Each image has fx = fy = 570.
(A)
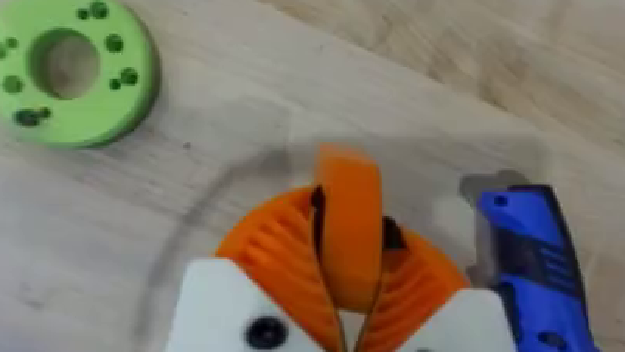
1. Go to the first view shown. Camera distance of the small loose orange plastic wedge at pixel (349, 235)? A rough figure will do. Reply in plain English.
The photo places the small loose orange plastic wedge at pixel (349, 235) at a depth of 0.18 m.
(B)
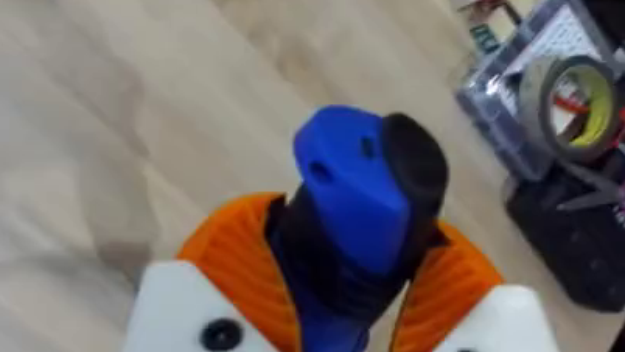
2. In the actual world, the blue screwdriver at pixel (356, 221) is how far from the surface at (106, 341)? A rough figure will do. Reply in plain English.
The blue screwdriver at pixel (356, 221) and the surface at (106, 341) sit about 0.34 m from each other.
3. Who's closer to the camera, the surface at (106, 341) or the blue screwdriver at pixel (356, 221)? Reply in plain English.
Between the surface at (106, 341) and the blue screwdriver at pixel (356, 221), the lens is nearest to the blue screwdriver at pixel (356, 221).
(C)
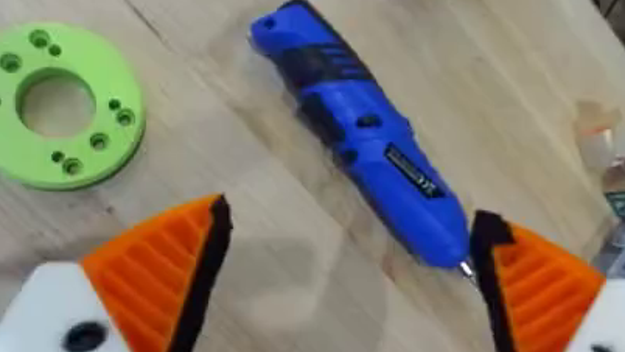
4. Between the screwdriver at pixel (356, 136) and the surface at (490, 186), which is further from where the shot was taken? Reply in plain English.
Of the surface at (490, 186) and the screwdriver at pixel (356, 136), the one sitting further away is the surface at (490, 186).
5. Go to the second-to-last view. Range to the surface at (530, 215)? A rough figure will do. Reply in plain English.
Along the camera's viewing axis, the surface at (530, 215) is 0.57 m out.
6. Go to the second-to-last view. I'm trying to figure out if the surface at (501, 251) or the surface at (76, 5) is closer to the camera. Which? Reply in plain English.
Of the surface at (501, 251) and the surface at (76, 5), the camera is closer to the surface at (76, 5).
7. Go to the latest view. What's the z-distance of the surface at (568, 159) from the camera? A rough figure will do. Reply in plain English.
Relative to the camera, the surface at (568, 159) sits at a depth of 0.46 m.
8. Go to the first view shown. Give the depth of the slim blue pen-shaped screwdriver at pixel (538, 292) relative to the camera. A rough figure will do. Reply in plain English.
Along the camera's viewing axis, the slim blue pen-shaped screwdriver at pixel (538, 292) is 0.31 m out.
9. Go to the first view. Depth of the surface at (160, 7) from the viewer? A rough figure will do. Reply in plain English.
The range from the camera to the surface at (160, 7) is 0.33 m.
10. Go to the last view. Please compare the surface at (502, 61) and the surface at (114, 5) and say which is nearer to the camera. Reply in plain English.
Checking the surface at (502, 61) against the surface at (114, 5), the one with less depth is the surface at (114, 5).
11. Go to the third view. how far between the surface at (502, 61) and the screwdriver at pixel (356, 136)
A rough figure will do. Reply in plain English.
A straight line from the surface at (502, 61) to the screwdriver at pixel (356, 136) would be 0.17 m long.
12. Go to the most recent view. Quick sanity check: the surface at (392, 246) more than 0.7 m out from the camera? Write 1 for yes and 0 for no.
0
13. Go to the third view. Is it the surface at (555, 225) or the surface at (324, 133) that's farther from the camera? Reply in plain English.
From the camera's viewpoint, the farther of the surface at (555, 225) and the surface at (324, 133) is the surface at (555, 225).
